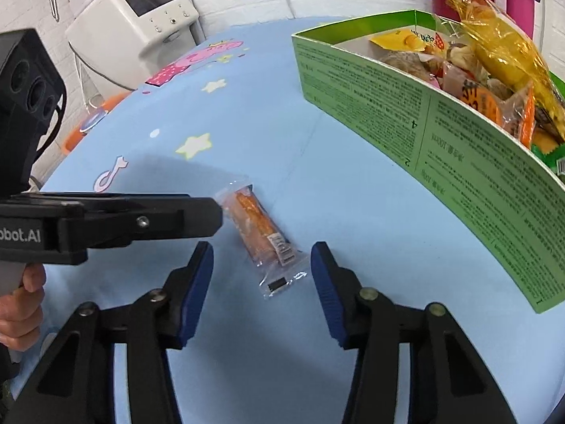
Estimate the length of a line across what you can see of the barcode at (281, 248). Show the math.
Real span: about 1.8 cm
Edge pixels: (274, 233), (289, 262)
Span in pixels = sqrt((289 - 274)^2 + (262 - 233)^2) = 33 px
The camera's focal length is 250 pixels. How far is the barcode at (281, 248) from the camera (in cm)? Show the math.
Distance = focal length * real span / span in pixels = 250 * 1.8 / 33 = 13.6 cm
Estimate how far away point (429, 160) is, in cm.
12.1
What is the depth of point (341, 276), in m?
0.088
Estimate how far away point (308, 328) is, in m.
0.105
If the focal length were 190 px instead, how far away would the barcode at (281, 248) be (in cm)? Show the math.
Distance = focal length * real span / span in pixels = 190 * 1.8 / 33 = 10.4 cm
